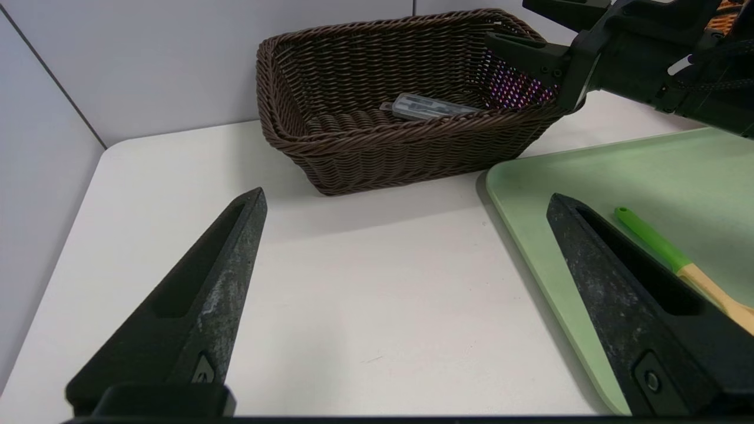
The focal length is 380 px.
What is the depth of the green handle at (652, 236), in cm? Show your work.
True span ≈ 7.2 cm
Endpoints: (621, 207), (683, 266)
Span in pixels = √((683 − 621)² + (266 − 207)²) = 86 px
Distance = focal length × true span / span in pixels = 380 × 7.2 / 86 = 31.8 cm
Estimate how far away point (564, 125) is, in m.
0.475
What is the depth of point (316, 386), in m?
0.278
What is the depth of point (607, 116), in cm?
48.2
